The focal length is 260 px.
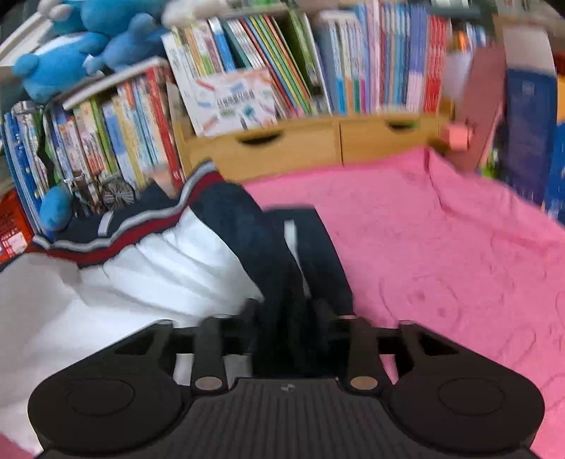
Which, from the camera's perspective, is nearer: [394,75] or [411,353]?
[411,353]

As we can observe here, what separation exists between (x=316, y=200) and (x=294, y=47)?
0.279 m

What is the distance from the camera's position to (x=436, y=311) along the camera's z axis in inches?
6.53

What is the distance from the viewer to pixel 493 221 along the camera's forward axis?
23.1 cm

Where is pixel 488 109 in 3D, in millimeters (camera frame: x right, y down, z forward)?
(289, -195, 263)

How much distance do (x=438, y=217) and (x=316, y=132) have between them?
8.58 inches

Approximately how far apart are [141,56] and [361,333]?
480 millimetres

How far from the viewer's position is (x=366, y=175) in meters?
0.372

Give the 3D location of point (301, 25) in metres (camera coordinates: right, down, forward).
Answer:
(0.022, -0.361, 0.326)

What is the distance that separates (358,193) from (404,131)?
0.541ft

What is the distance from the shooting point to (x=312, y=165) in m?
0.397

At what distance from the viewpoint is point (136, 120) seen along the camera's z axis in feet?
1.128

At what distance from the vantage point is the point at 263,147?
37.2 cm

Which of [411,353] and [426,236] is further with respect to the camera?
[426,236]

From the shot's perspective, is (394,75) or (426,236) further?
(394,75)

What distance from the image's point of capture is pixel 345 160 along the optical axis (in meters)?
0.398

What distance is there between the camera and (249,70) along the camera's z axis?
31.8 cm

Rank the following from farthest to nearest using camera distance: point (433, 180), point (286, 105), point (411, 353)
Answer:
point (286, 105) → point (433, 180) → point (411, 353)

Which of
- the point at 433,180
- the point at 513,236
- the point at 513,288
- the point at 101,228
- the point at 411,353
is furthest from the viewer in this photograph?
the point at 433,180

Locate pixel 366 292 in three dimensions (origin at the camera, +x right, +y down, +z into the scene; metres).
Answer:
(0.059, 0.036, 0.194)

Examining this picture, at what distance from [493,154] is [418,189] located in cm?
14.0

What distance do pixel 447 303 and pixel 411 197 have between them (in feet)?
0.569

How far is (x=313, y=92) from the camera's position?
0.391m
